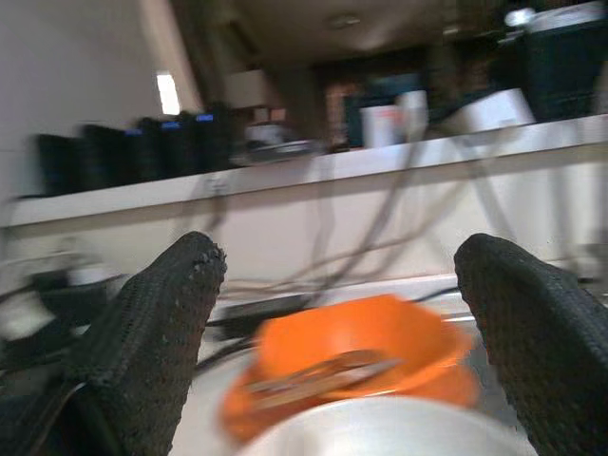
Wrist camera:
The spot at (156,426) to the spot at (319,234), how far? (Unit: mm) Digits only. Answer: 514
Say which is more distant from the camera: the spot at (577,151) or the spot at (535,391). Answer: spot at (577,151)
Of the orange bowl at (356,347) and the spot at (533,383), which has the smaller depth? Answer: spot at (533,383)
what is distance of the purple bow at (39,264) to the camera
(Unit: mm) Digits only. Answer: no purple bow in view
